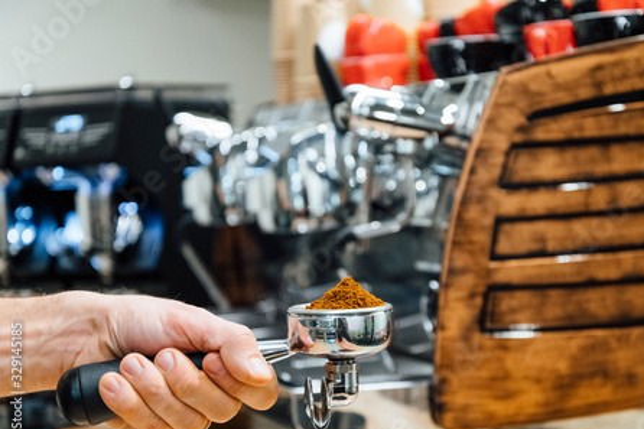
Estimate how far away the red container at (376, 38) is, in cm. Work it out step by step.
Edges: (345, 35), (407, 35)
Actual span ≈ 10.2 cm
Apparent span = 407 - 345 = 62 px
Focal length ≈ 790 px
Distance = focal length × actual span / apparent span = 790 × 10.2 / 62 = 130.0 cm
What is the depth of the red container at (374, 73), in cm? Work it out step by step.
Edges: (339, 71), (408, 69)
Actual span ≈ 11.6 cm
Apparent span = √((408 - 339)² + (71 - 69)²) = 69 px
Distance = focal length × actual span / apparent span = 790 × 11.6 / 69 = 132.8 cm
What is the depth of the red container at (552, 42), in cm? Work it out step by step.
Edges: (525, 43), (573, 33)
Actual span ≈ 6.1 cm
Apparent span = √((573 - 525)² + (43 - 33)²) = 49 px
Distance = focal length × actual span / apparent span = 790 × 6.1 / 49 = 98.3 cm
